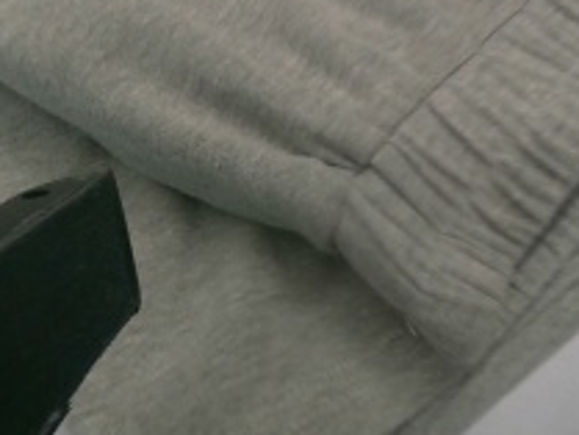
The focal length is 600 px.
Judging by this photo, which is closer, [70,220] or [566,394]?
[70,220]

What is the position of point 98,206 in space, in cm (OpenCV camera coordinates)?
(-2.5, -0.1, 8.6)

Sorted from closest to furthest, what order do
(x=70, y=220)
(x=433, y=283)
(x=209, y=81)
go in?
(x=70, y=220)
(x=433, y=283)
(x=209, y=81)

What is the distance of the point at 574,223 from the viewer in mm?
167

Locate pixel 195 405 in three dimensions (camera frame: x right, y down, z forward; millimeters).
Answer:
(-22, 46, 150)

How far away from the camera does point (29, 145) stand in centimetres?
17.4

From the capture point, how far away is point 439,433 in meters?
0.148

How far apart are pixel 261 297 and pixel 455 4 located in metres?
0.096

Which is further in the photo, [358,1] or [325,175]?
[358,1]

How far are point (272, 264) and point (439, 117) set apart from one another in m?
0.057

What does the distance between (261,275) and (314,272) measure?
0.014 meters

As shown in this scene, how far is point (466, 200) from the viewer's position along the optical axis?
0.136m

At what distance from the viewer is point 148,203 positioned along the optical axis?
166 millimetres

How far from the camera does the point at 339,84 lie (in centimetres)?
14.8

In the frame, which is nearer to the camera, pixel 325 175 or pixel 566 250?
pixel 325 175

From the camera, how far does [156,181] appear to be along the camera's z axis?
0.166 meters

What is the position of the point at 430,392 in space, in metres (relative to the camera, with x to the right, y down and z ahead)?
(0.037, 0.045, 0.151)

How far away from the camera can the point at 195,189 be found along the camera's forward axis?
0.153 metres

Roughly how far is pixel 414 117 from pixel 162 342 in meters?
0.083

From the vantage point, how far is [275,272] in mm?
161

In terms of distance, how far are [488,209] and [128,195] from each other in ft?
0.306

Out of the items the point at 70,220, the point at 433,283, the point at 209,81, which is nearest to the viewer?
the point at 70,220
